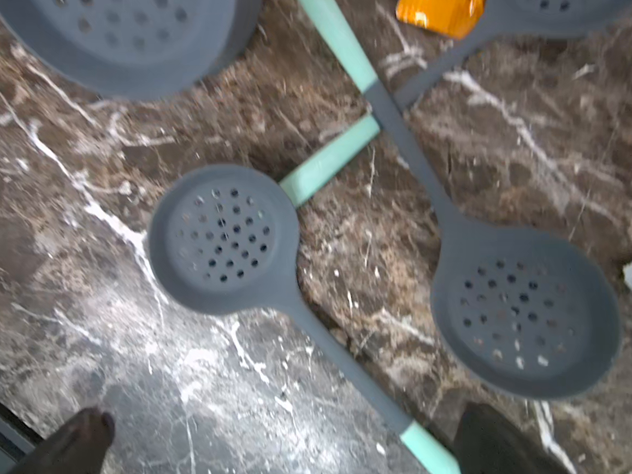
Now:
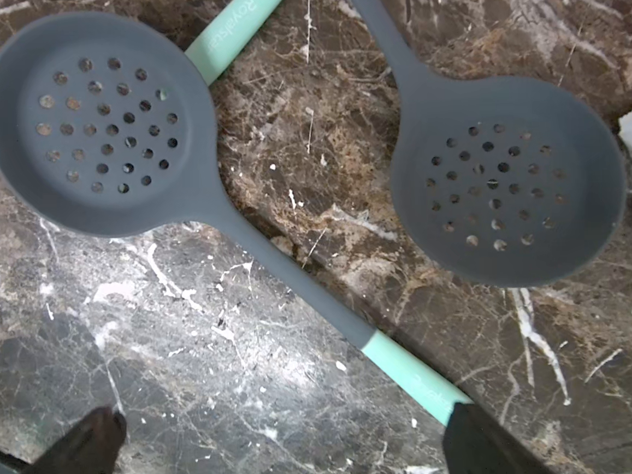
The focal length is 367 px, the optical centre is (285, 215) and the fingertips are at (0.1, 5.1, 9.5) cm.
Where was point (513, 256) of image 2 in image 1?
[531, 373]
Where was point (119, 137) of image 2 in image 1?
[228, 242]
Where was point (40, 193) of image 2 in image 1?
[167, 277]
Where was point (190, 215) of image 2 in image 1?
[269, 304]
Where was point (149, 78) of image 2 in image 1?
[255, 204]
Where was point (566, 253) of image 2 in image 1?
[574, 377]
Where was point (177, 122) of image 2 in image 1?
[269, 234]
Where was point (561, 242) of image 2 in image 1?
[571, 367]
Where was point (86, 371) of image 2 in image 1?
[170, 420]
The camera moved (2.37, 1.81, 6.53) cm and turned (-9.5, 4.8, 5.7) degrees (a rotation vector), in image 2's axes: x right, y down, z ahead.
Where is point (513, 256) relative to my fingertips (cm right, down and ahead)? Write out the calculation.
In image 1: (531, 373)
Lens distortion: small
Corrected for the turn = (531, 373) rotated by (9.5, -4.8, -5.7) degrees = (488, 278)
Disparity in x = 488 - 513 = -25 px
Pixels from centre = 488 - 285 = 203 px
Depth = (focal length × move right - pixels from centre × move ahead) / disparity = (367 × 2.37 - 203 × 6.53) / (-25) = (869.79 - 1325.59) / (-25) = -455.8 / (-25) = 18.2 cm
Right of the camera ≈ 11.4 cm
Down from the camera ≈ 1.9 cm
Offset = (right, down, depth) - fingertips = (11.4, 1.9, 18.2) - (0.1, 5.1, 9.5) = (11.3, -3.2, 8.7) cm
Between the fingers? no
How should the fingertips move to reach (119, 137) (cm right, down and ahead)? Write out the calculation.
In image 1: (228, 242)
Lens distortion: small
Corrected for the turn = (228, 242) rotated by (9.5, -4.8, -5.7) degrees = (196, 188)
Disparity in x = 196 - 119 = 77 px
Pixels from centre = 196 - 285 = -89 px
Depth = (focal length × move right - pixels from centre × move ahead) / disparity = (367 × 2.37 - (-89) × 6.53) / 77 = (869.79 - (-581.17)) / 77 = 1450.96 / 77 = 18.8 cm
Right of the camera ≈ -8.5 cm
Down from the camera ≈ -3.7 cm
Offset = (right, down, depth) - fingertips = (-8.5, -3.7, 18.8) - (0.1, 5.1, 9.5) = (-8.6, -8.8, 9.3) cm
Between the fingers? no
